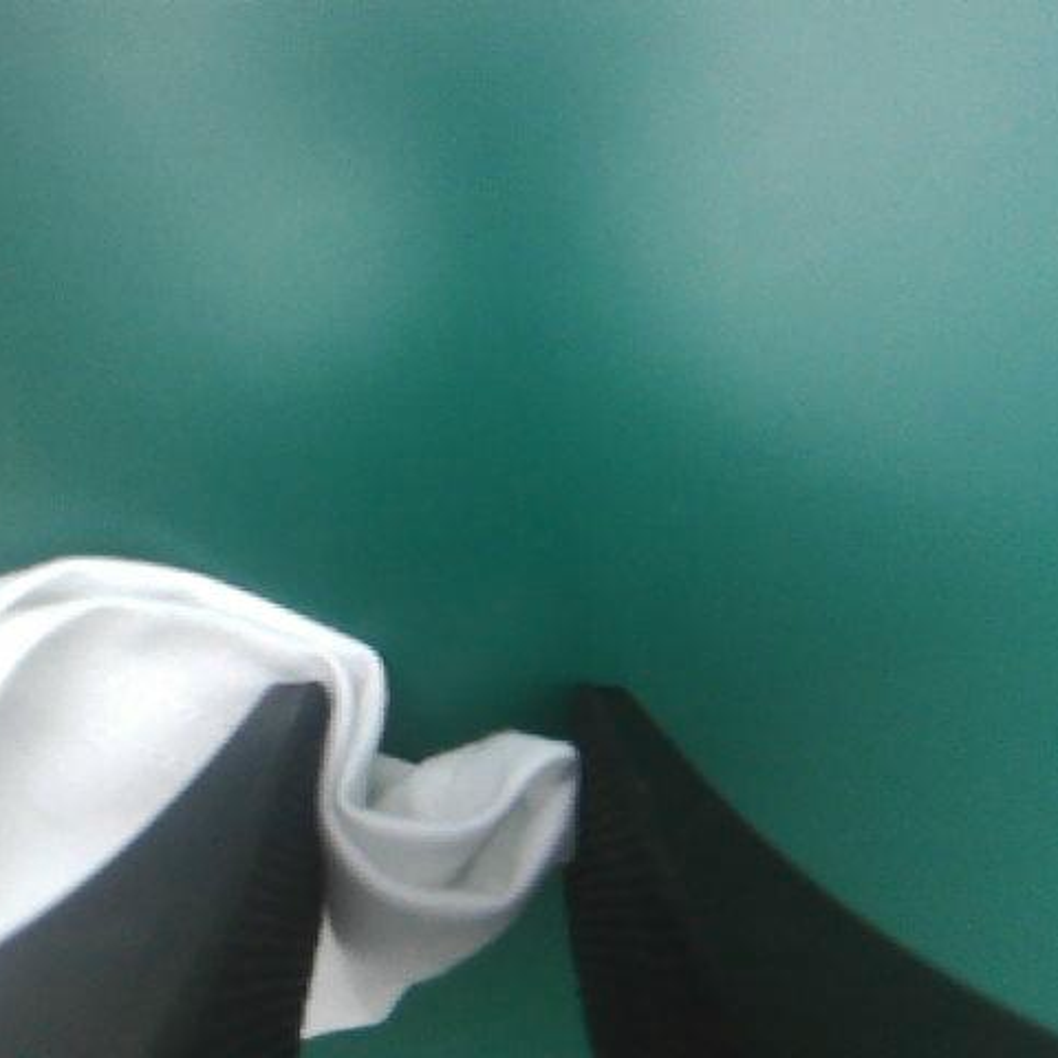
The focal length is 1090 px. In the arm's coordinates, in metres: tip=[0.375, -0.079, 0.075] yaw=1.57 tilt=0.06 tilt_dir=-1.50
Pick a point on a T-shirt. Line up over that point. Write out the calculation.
T-shirt: pixel (20, 750)
Spot straight below the gripper: (448, 764)
Error right in the image ≈ -0.043 m
Error up in the image ≈ 0.008 m
Image right, in the arm's axes = (cos(yaw), sin(yaw)) = (cos(1.57), sin(1.57)) = (0.001, 1.000)
Image up, in the arm's axes = (-sin(yaw), cos(yaw)) = (-1.000, 0.001)
Move = error right × image right + error up × image up = -0.043 × (0.001, 1.000) + 0.008 × (-1.000, 0.001) = (-0.008, -0.043) m
New position = tip + move = (0.375, -0.079) + (-0.008, -0.043) = (0.367, -0.122) m
Length of the move = √((-0.008)² + (-0.043)²) = 0.044 m
Lined up already (within 0.02 m)? 0.044 ≥ 0.02, so no
